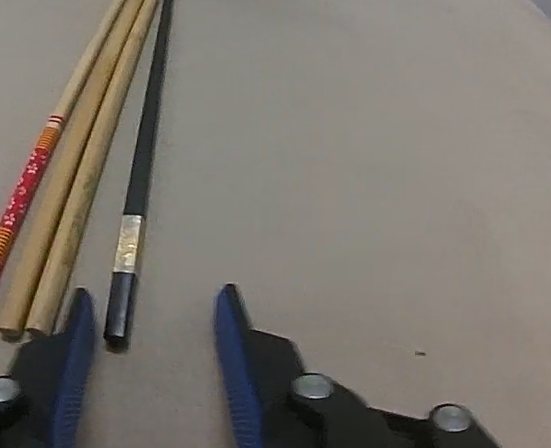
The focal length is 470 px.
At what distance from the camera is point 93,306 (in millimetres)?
127

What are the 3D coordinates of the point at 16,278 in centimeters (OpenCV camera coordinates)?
(-7.6, 1.8, 12.5)

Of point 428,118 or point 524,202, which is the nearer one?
point 524,202

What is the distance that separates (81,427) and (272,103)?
0.447 feet

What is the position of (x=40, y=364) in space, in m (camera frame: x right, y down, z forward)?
(-0.045, 0.029, 0.083)

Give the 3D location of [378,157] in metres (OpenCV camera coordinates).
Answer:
(0.039, -0.024, 0.172)

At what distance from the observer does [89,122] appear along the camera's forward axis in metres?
0.164

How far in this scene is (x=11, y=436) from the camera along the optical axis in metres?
0.065

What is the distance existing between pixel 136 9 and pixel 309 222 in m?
0.148

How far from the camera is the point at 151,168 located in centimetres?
15.7

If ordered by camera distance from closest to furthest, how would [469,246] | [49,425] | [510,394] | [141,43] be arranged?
1. [49,425]
2. [510,394]
3. [469,246]
4. [141,43]

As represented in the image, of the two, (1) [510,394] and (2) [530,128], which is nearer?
(1) [510,394]

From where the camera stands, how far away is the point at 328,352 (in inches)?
5.03

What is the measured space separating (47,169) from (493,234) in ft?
0.534

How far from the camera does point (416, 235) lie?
0.503 ft

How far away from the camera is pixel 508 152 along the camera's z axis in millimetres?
182

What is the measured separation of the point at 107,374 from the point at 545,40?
0.967 feet

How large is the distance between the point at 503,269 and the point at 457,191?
3.4cm

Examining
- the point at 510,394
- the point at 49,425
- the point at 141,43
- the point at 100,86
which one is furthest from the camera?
the point at 141,43

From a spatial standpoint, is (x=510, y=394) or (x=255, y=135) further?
(x=255, y=135)

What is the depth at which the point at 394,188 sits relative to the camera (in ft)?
0.539

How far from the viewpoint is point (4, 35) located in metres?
0.203
